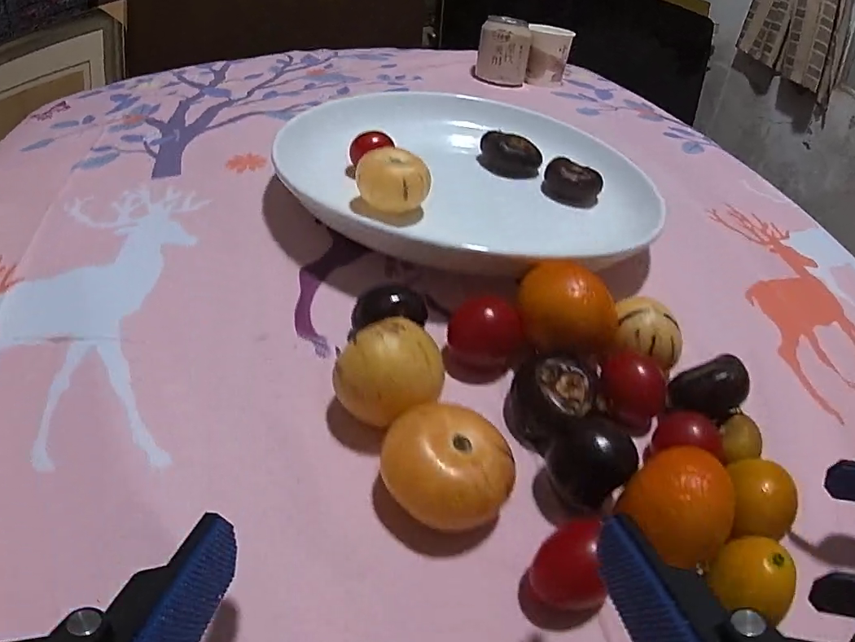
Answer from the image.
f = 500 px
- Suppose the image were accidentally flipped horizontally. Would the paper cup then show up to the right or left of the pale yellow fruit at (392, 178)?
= left
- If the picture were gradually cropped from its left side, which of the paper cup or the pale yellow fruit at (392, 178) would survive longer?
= the paper cup
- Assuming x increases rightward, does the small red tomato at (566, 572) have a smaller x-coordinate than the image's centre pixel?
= no
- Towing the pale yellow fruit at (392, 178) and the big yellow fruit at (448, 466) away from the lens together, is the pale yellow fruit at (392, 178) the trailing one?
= no
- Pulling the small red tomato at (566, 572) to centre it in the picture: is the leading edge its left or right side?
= left
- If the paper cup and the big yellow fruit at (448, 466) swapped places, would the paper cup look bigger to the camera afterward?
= yes
